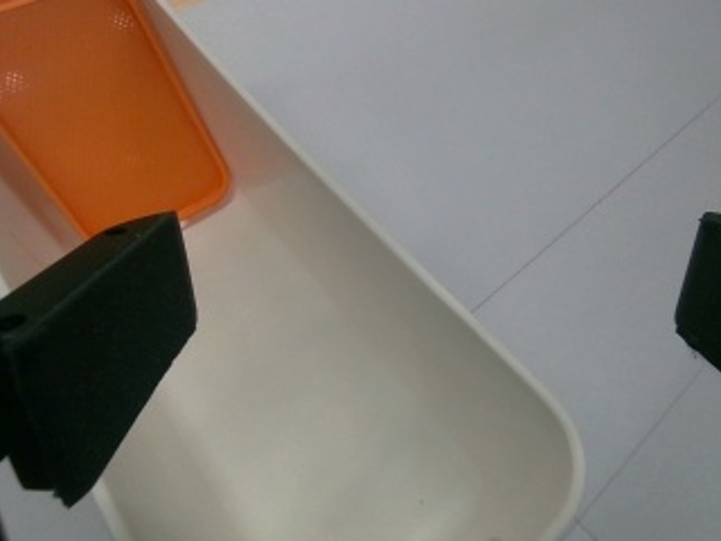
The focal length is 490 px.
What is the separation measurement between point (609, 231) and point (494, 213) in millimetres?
63

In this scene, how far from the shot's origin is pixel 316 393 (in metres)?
0.216

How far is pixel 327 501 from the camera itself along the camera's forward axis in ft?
0.640

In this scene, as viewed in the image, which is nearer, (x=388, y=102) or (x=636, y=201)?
(x=636, y=201)

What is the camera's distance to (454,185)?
27.1 centimetres

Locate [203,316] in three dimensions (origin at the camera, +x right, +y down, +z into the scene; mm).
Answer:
(-73, 22, 236)

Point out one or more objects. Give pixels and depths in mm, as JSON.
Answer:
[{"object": "orange case", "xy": [84, 116], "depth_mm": 227}]

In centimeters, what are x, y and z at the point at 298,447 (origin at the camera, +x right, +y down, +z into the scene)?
(-2.5, 7.3, 20.6)

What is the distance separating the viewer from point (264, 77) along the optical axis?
31.8cm

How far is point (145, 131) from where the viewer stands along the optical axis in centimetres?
24.0

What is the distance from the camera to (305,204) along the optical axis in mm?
187

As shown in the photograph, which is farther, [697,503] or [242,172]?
[242,172]

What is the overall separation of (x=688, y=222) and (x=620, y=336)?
87 millimetres

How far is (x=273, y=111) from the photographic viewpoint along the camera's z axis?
303mm

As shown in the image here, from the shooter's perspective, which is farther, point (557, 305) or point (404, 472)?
point (557, 305)

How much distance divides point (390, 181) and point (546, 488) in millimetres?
186

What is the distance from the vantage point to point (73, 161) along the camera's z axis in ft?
0.760

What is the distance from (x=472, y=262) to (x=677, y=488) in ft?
0.435
